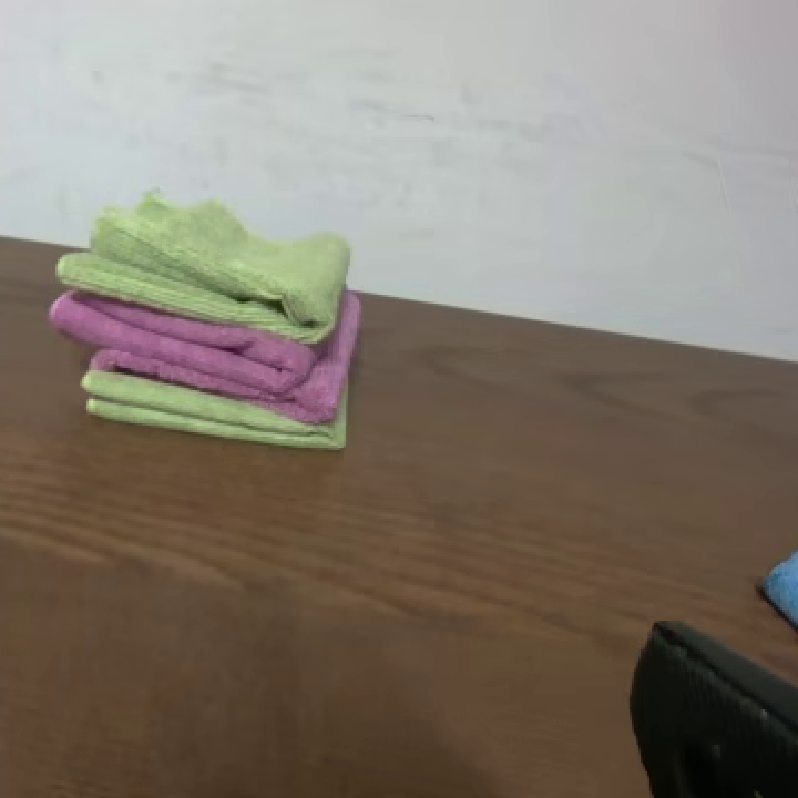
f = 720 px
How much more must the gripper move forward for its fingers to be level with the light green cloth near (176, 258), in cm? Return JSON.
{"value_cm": 31.2}

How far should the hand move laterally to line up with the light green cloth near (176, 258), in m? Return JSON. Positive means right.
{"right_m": -0.066}

